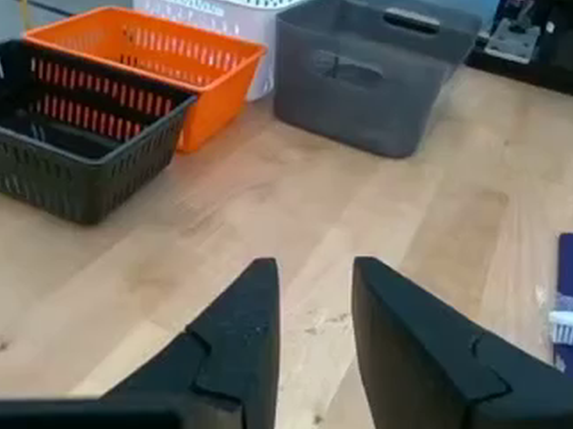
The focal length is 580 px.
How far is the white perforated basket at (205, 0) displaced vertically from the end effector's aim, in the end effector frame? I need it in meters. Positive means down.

-0.031

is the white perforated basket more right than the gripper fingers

No

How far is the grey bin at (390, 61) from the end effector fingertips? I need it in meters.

0.324

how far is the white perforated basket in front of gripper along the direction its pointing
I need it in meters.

0.381

